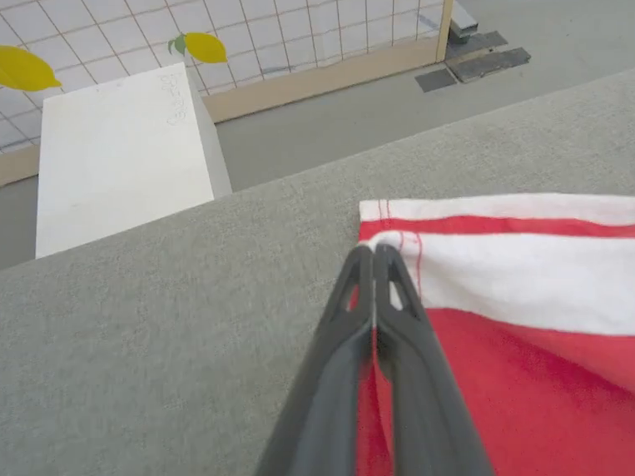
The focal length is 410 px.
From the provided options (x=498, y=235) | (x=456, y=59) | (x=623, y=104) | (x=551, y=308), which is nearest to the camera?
(x=551, y=308)

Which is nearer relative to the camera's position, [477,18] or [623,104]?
[623,104]

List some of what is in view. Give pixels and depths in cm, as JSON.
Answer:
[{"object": "white block", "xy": [121, 152], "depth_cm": 58.0}]

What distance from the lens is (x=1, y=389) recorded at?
8.36 inches

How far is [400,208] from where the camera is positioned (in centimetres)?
22.6

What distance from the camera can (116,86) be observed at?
0.645 meters

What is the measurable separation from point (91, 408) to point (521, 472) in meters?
0.192

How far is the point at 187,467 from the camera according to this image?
17.9 cm

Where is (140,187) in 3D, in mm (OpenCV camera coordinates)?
(-228, -67, 547)

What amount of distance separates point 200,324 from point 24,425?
90 millimetres

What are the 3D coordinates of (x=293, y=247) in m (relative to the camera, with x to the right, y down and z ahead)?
(-0.013, 0.005, 0.232)

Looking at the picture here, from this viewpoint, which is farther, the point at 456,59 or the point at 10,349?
the point at 456,59

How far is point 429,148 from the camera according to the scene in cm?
26.2

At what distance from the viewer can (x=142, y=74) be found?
2.134ft

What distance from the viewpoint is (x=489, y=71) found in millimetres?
775

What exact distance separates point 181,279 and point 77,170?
44.0 cm

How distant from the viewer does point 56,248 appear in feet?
1.712

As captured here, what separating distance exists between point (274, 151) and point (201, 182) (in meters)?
0.240
